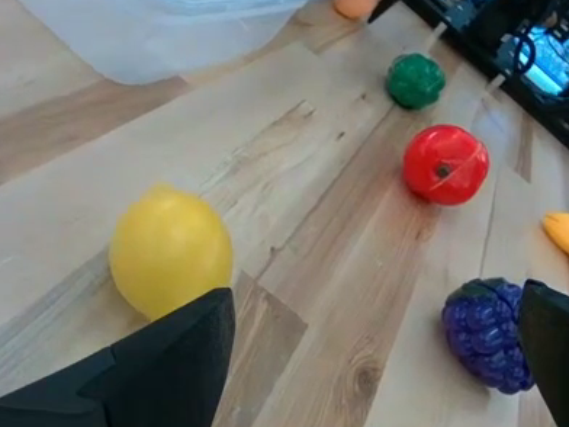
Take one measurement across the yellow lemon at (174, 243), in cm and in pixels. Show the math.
True span ≈ 4.2 cm
Edges: (112, 273), (221, 222)
Span in pixels = √((221 − 112)² + (273 − 222)²) = 120 px
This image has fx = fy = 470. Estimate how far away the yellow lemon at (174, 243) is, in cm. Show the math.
Depth = focal length × true span ÷ span in pixels = 470 × 4.2 ÷ 120 = 16.4 cm
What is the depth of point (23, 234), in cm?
17.2
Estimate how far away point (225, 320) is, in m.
0.099
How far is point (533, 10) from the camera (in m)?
0.597
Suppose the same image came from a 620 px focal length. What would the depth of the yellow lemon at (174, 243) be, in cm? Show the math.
Depth = focal length × true span ÷ span in pixels = 620 × 4.2 ÷ 120 = 21.7 cm
